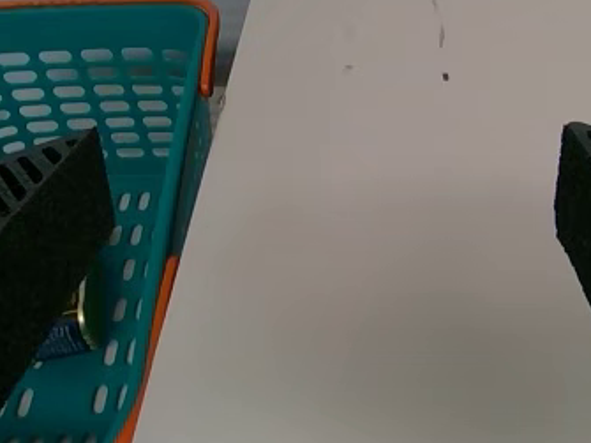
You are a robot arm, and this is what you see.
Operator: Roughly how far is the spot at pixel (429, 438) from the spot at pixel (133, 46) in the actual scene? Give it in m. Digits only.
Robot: 0.401
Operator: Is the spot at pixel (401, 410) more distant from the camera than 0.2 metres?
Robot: Yep
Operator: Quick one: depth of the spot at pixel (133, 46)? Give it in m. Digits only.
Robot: 0.557
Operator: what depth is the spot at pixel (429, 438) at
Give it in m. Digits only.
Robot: 0.283
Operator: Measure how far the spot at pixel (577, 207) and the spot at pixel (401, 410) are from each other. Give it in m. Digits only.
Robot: 0.193
